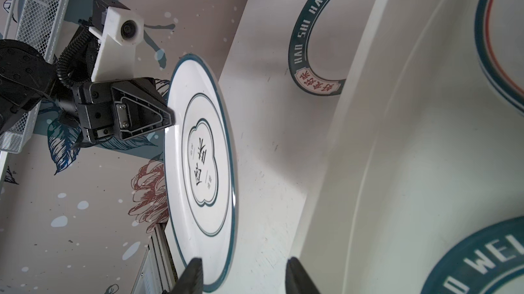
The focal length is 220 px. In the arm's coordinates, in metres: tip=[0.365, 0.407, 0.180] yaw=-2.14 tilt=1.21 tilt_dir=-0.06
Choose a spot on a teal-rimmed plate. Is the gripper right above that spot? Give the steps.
Teal-rimmed plate: pixel (488, 281)
Spot straight below the gripper: (391, 266)
Offset right in the picture ≈ 0.055 m
Offset up in the picture ≈ -0.009 m
Picture right, in the arm's axes = (cos(yaw), sin(yaw)) = (cos(-2.14), sin(-2.14)) = (-0.539, -0.842)
Picture up, in the arm's axes = (-sin(yaw), cos(yaw)) = (0.842, -0.539)
Move = offset right × picture right + offset up × picture up = 0.055 × (-0.539, -0.842) + (-0.009) × (0.842, -0.539) = (-0.037, -0.041) m
Goal = tip + move = (0.365, 0.407) + (-0.037, -0.041) = (0.328, 0.366) m
Length of the move = √((-0.037)² + (-0.041)²) = 0.055 m
Lined up (within 0.02 m)? 0.055 ≥ 0.02, so no
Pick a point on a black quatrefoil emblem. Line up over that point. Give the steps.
Black quatrefoil emblem: pixel (203, 160)
Spot straight below the gripper: (391, 266)
Offset right in the picture ≈ -0.076 m
Offset up in the picture ≈ 0.077 m
Picture right, in the arm's axes = (cos(yaw), sin(yaw)) = (cos(-2.14), sin(-2.14)) = (-0.539, -0.842)
Picture up, in the arm's axes = (-sin(yaw), cos(yaw)) = (0.842, -0.539)
Move = offset right × picture right + offset up × picture up = -0.076 × (-0.539, -0.842) + 0.077 × (0.842, -0.539) = (0.106, 0.022) m
Goal = tip + move = (0.365, 0.407) + (0.106, 0.022) = (0.471, 0.429) m
Length of the move = √(0.106² + 0.022²) = 0.108 m
Lined up before moving (within 0.02 m)? 0.108 ≥ 0.02, so no
